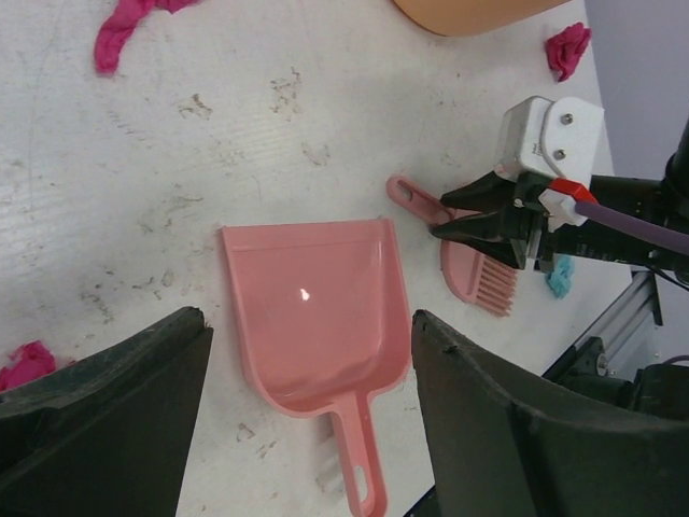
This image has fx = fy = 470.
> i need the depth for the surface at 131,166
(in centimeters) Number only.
25.6
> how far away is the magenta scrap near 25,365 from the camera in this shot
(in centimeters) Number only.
20.8
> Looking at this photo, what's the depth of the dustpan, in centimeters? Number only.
33.7
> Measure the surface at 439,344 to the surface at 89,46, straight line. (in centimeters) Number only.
24.5
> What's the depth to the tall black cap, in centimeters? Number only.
no tall black cap in view
